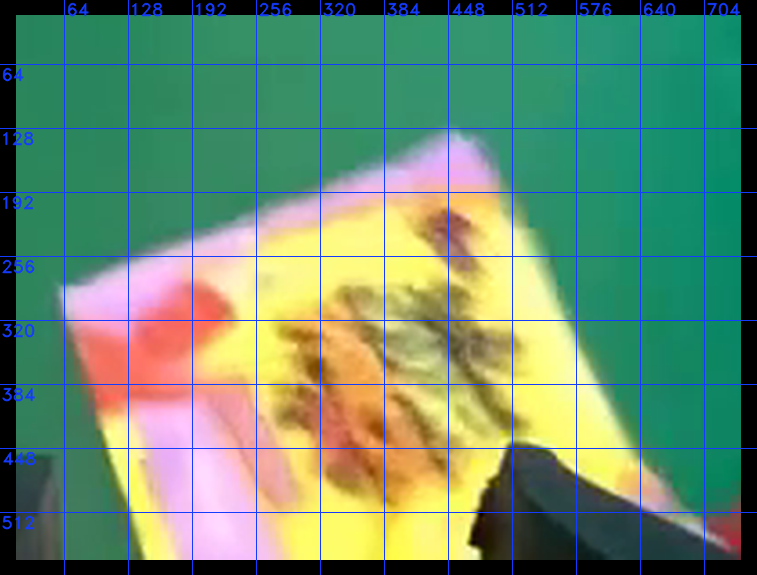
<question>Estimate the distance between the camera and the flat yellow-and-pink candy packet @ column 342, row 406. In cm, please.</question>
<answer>Roughly 19.8 centimeters</answer>
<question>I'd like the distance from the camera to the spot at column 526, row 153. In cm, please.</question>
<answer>Roughly 22.3 centimeters</answer>
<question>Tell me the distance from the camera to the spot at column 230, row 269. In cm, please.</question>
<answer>Roughly 21.2 centimeters</answer>
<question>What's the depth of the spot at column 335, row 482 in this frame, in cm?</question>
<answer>Roughly 19.2 centimeters</answer>
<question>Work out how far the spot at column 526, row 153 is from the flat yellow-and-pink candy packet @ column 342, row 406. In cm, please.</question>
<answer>Roughly 6.1 centimeters</answer>
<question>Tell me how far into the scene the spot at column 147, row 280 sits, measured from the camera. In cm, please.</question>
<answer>Roughly 21.2 centimeters</answer>
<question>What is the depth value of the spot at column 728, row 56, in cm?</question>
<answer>Roughly 22.8 centimeters</answer>
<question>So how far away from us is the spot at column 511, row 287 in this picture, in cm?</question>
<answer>Roughly 20.6 centimeters</answer>
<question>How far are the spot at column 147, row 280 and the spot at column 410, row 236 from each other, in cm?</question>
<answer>Roughly 4.8 centimeters</answer>
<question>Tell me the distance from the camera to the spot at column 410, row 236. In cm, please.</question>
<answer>Roughly 21.2 centimeters</answer>
